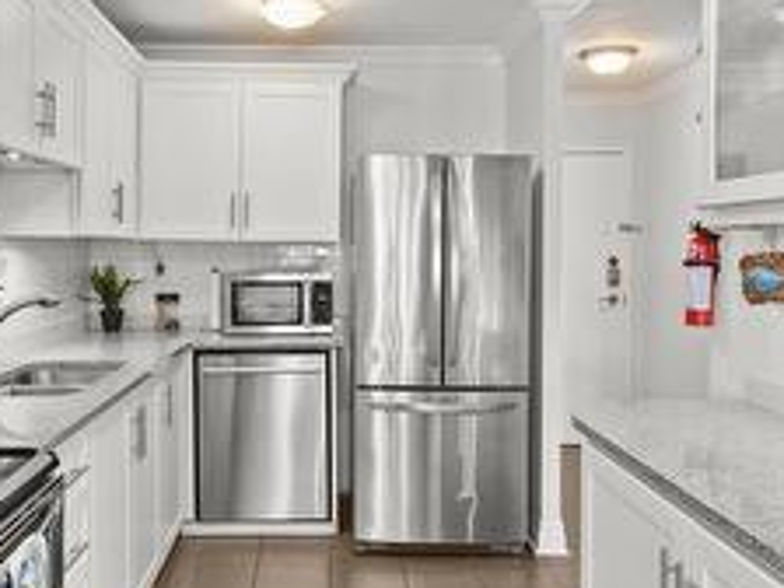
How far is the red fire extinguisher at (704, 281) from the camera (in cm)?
306.1
